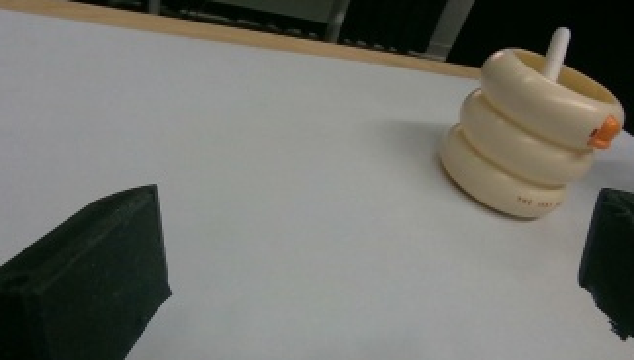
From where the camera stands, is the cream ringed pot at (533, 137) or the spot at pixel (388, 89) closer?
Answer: The cream ringed pot at (533, 137)
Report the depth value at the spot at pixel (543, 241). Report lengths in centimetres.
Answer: 30.2 cm
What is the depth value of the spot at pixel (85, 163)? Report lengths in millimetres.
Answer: 226 mm
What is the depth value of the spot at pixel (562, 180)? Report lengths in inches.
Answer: 11.4 in
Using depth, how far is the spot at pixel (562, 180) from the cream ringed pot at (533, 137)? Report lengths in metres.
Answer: 0.042 m
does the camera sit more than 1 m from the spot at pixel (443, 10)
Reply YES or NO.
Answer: YES
